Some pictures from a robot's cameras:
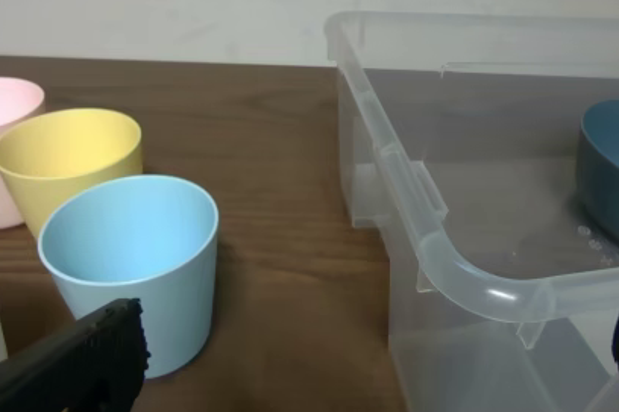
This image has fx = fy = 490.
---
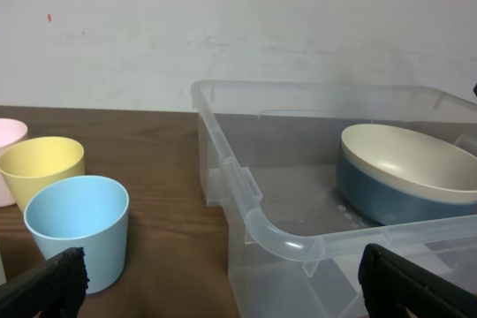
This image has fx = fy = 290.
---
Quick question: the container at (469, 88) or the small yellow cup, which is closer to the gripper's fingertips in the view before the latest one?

The small yellow cup.

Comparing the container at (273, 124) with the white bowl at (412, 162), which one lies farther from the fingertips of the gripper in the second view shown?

The white bowl.

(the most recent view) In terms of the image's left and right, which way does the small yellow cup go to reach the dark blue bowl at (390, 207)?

Right.

